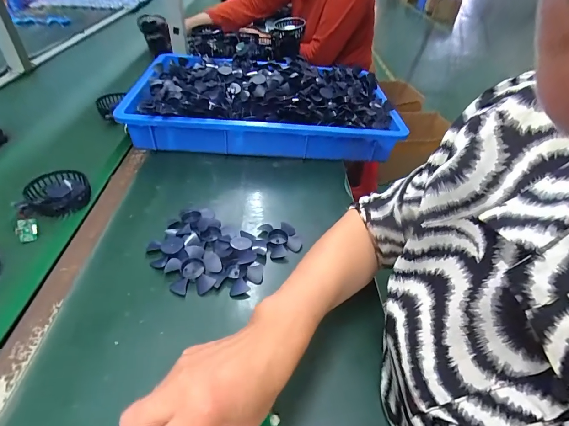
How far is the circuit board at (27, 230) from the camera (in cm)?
46.4
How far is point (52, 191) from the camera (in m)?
0.506
